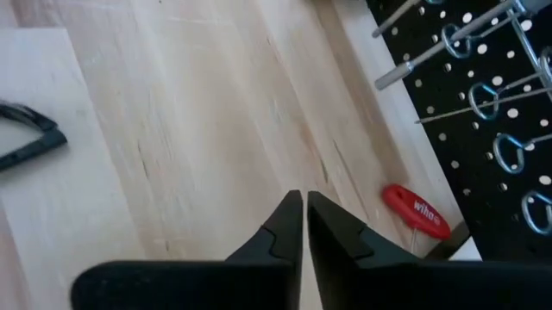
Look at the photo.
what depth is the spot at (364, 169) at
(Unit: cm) 22.4 cm
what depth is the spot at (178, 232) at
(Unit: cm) 14.6 cm
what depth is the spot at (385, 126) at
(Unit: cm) 25.2 cm
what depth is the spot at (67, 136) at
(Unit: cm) 13.3 cm
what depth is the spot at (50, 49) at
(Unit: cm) 14.0 cm
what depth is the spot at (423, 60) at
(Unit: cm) 20.0 cm
